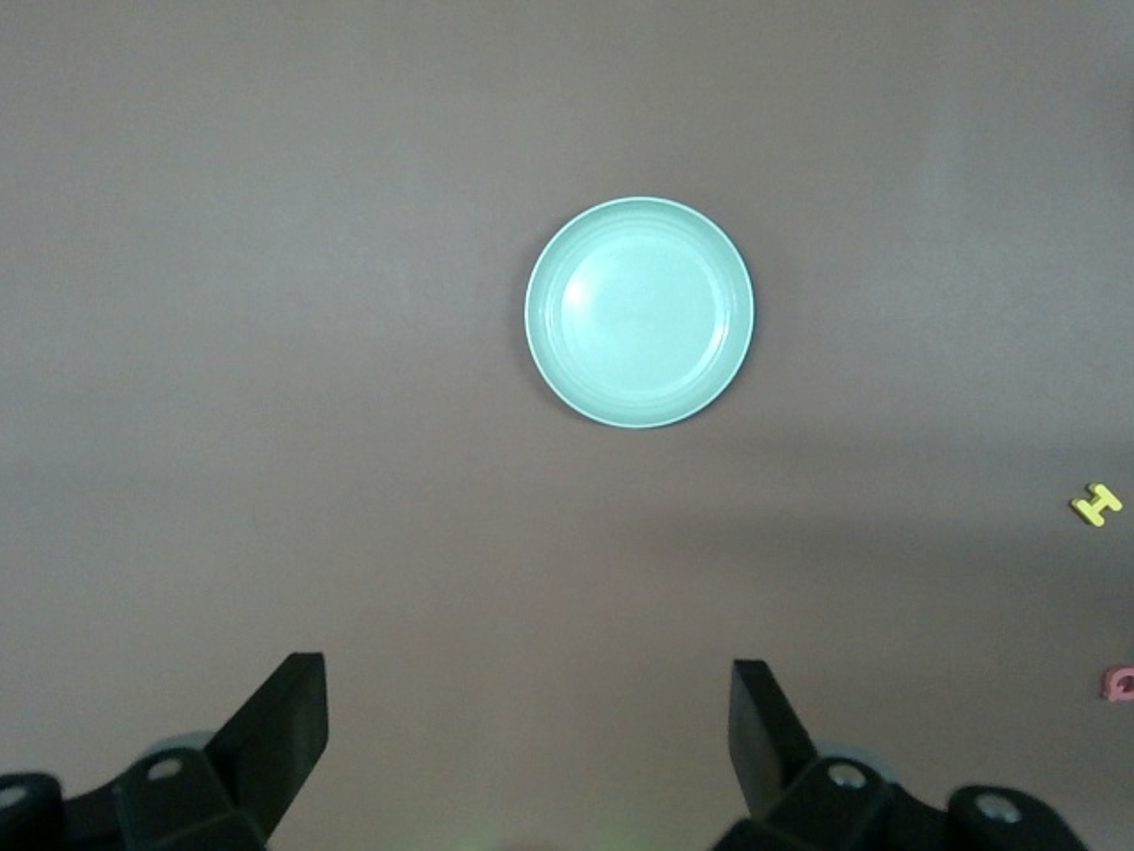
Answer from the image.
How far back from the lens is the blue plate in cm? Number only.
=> 62.2
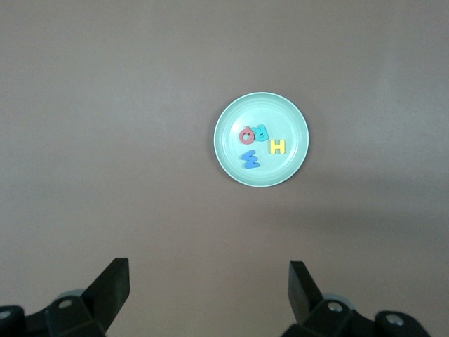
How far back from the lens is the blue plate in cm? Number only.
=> 59.4
